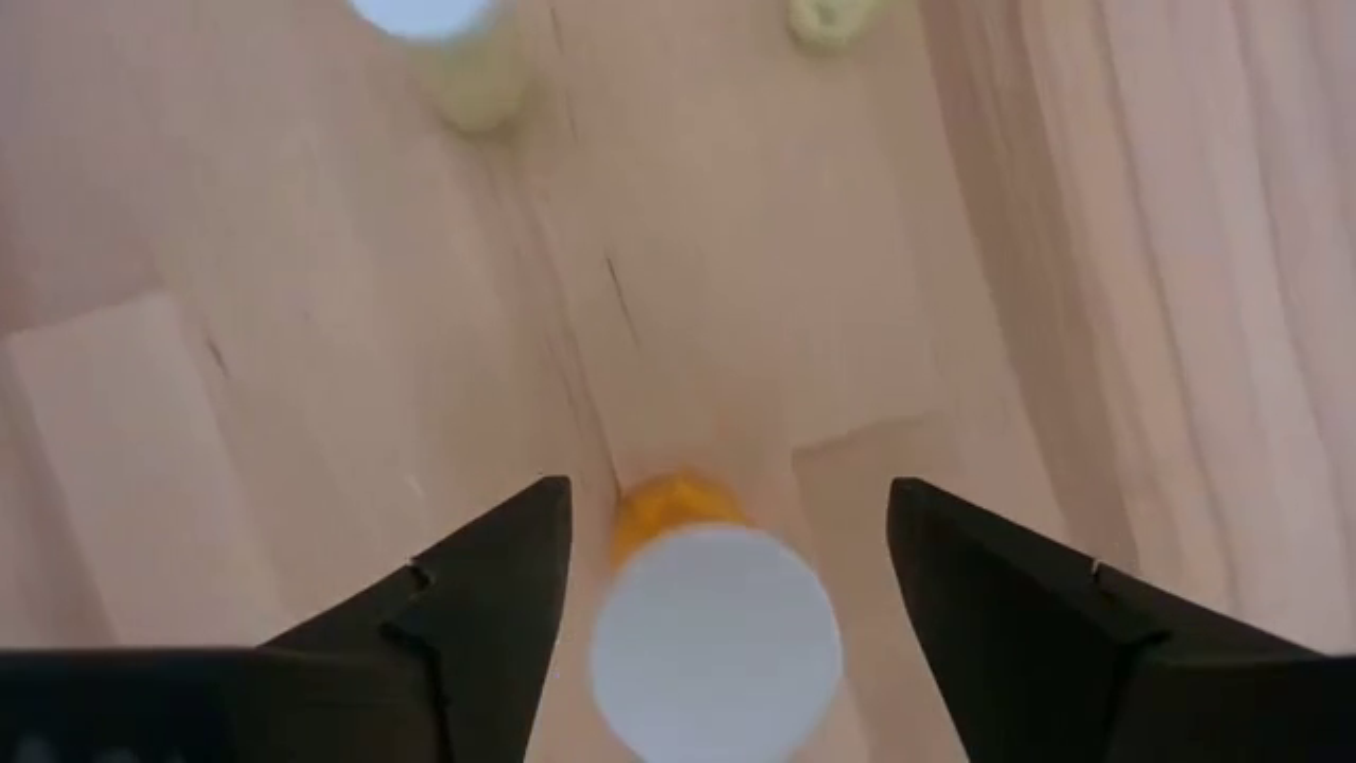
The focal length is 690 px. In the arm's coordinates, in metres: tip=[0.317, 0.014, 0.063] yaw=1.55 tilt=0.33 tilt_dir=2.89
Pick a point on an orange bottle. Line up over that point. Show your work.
Orange bottle: at (700, 605)
Spot straight below the gripper: (698, 444)
Error right in the image ≈ -0.007 m
Error up in the image ≈ -0.018 m
Image right, in the arm's axes = (cos(yaw), sin(yaw)) = (cos(1.55), sin(1.55)) = (0.021, 1.000)
Image up, in the arm's axes = (-sin(yaw), cos(yaw)) = (-1.000, 0.021)
Move = error right × image right + error up × image up = -0.007 × (0.021, 1.000) + (-0.018) × (-1.000, 0.021) = (0.018, -0.007) m
Target = tip + move = (0.317, 0.014) + (0.018, -0.007) = (0.335, 0.007) m
Distance to move = √(0.018² + (-0.007)²) = 0.019 m
Lined up before the move (within 0.02 m)? 0.019 < 0.02, so yes
